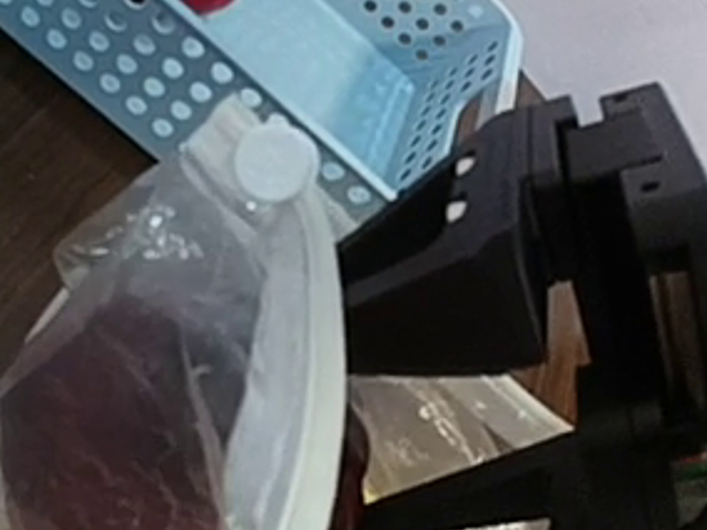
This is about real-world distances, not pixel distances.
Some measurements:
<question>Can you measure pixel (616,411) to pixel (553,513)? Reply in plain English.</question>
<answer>approx 0.051m</answer>
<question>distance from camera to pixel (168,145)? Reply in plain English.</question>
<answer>I'd say 0.352m.</answer>
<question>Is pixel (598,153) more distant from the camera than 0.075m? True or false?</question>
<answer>True.</answer>
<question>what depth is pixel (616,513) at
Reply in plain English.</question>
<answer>That's 0.131m.</answer>
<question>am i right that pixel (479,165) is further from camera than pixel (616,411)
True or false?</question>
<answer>True.</answer>
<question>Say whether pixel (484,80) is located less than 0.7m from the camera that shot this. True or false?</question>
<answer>True.</answer>
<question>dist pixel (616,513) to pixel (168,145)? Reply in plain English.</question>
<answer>Close to 0.269m.</answer>
